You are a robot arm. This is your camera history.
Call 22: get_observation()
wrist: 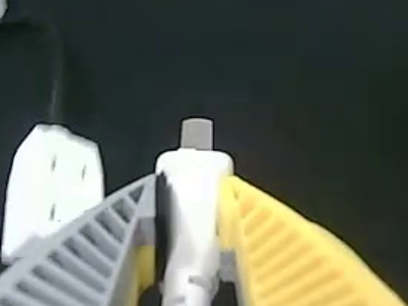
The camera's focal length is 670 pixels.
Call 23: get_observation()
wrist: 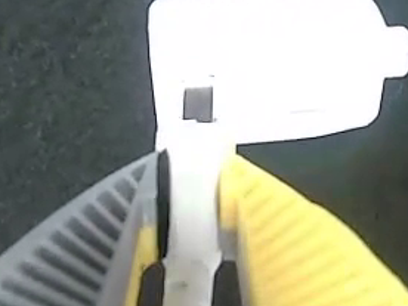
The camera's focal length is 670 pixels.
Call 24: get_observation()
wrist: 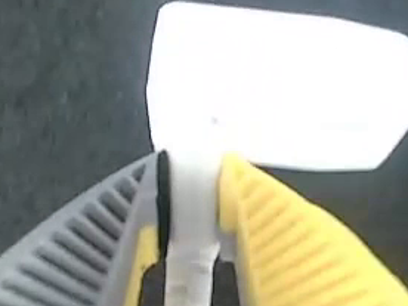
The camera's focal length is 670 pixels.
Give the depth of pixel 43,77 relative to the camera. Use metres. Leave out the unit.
0.140

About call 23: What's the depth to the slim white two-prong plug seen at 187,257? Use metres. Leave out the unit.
0.132

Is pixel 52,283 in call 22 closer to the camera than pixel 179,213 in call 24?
yes

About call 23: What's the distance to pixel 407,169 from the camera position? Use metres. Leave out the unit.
0.176

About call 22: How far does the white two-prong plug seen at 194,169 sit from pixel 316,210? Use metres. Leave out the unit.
0.152

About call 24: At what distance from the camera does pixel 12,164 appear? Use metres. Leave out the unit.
0.149

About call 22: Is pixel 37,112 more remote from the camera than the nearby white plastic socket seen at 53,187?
yes

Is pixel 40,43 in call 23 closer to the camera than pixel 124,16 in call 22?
yes

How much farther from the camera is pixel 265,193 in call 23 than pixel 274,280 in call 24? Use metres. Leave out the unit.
0.024

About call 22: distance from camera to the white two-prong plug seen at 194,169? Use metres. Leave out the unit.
0.144

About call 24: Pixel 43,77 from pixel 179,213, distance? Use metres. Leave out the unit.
0.041

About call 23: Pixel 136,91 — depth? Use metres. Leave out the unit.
0.156

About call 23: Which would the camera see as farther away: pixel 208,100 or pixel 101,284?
pixel 208,100

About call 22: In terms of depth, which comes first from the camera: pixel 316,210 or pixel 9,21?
pixel 316,210

